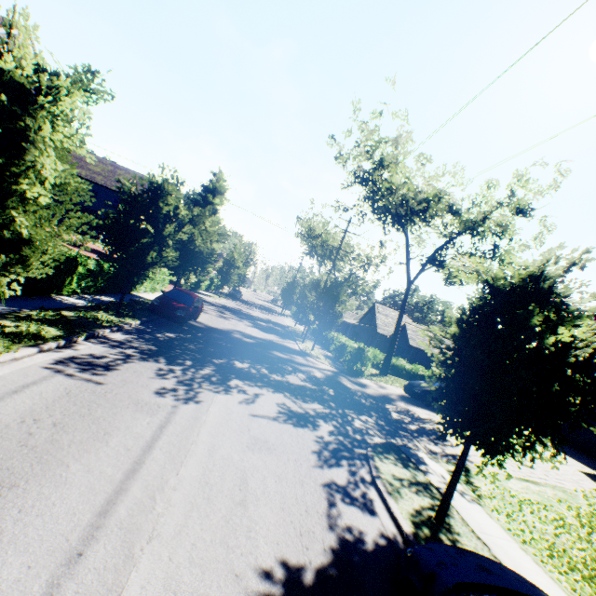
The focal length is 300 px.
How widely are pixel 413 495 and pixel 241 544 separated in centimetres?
487

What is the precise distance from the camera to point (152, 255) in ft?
41.7

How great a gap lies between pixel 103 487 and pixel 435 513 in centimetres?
650

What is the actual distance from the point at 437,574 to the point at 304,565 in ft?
5.82

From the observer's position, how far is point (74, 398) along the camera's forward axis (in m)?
6.07

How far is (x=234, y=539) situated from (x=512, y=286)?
690cm

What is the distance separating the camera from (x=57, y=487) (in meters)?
3.98

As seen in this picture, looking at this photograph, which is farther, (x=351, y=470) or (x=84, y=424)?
(x=351, y=470)

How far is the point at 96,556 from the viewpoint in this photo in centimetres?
334

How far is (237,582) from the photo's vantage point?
3.64 m

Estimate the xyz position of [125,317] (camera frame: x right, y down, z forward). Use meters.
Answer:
(-7.49, 0.83, 12.92)

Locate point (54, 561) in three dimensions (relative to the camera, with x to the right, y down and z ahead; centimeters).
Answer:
(-256, 277, 314)

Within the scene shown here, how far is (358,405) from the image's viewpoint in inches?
528

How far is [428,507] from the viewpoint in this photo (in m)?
6.95

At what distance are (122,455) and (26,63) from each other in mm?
6721

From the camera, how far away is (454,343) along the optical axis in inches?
269

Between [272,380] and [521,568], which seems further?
[272,380]

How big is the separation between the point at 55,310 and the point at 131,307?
4.75 m

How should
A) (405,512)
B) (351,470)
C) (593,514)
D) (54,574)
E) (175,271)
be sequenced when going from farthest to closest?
(175,271) → (593,514) → (351,470) → (405,512) → (54,574)

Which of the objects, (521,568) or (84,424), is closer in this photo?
(84,424)

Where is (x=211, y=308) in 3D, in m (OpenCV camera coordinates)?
(-7.78, 0.97, 26.91)

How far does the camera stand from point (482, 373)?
589 cm

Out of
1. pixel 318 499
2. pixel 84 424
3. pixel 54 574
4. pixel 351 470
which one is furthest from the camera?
pixel 351 470
